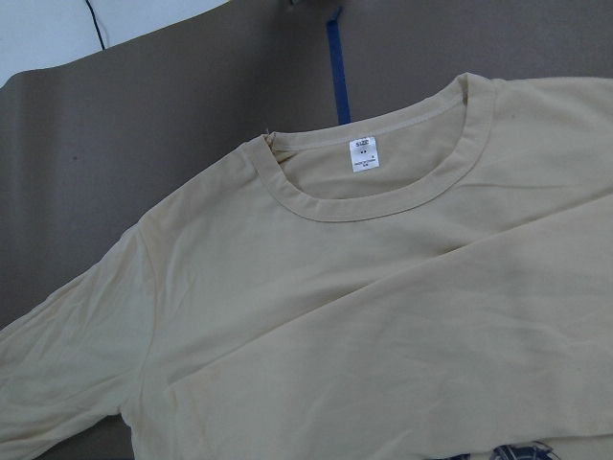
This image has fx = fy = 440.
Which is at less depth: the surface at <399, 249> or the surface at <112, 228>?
the surface at <399, 249>

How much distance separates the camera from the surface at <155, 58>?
0.440 metres

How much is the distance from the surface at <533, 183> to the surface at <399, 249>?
0.100 metres

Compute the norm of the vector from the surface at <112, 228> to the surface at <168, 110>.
0.122 metres

